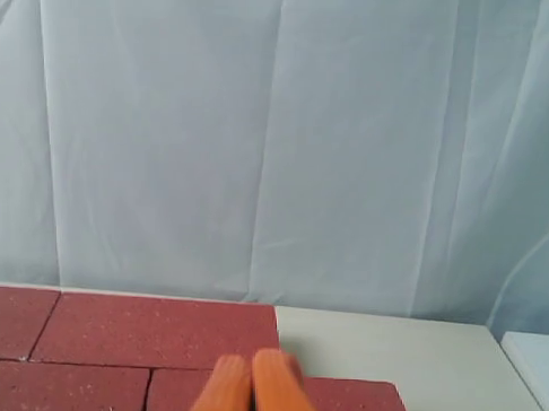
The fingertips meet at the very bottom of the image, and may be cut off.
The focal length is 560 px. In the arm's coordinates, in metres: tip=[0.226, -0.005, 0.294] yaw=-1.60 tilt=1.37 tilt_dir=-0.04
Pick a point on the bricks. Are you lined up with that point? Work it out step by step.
Bricks: at (23, 410)
Where the gripper would land, going straight down: below the image
Offset right in the image ≈ -0.162 m
Offset up in the image ≈ 0.236 m
Image right, in the arm's axes = (cos(yaw), sin(yaw)) = (cos(-1.60), sin(-1.60)) = (-0.029, -1.000)
Image up, in the arm's axes = (-sin(yaw), cos(yaw)) = (1.000, -0.029)
Move = offset right × image right + offset up × image up = -0.162 × (-0.029, -1.000) + 0.236 × (1.000, -0.029) = (0.241, 0.155) m
New position = tip + move = (0.226, -0.005) + (0.241, 0.155) = (0.467, 0.150) m
Length of the move = √(0.241² + 0.155²) = 0.287 m
Lined up (within 0.02 m)? 0.287 ≥ 0.02, so no
